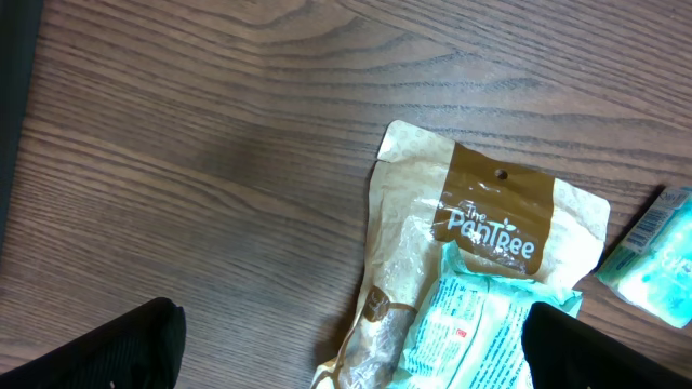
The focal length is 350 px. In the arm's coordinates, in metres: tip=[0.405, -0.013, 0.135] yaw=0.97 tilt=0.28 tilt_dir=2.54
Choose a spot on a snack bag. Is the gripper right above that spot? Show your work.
Snack bag: at (522, 222)
Going straight down, the gripper lands at: (345, 209)
Gap right in the picture ~ 0.106 m
Gap up in the picture ~ 0.000 m
Picture right, in the arm's axes = (cos(yaw), sin(yaw)) = (cos(0.97), sin(0.97)) = (0.565, 0.825)
Picture up, in the arm's axes = (-sin(yaw), cos(yaw)) = (-0.825, 0.565)
Move = gap right * picture right + gap up * picture up = 0.106 * (0.565, 0.825) + 0.000 * (-0.825, 0.565) = (0.060, 0.087) m
Target = tip + move = (0.405, -0.013) + (0.060, 0.087) = (0.465, 0.074) m
Distance to move = sqrt(0.060**2 + 0.087**2) = 0.106 m
Lined up (within 0.02 m)? 0.106 >= 0.02, so no
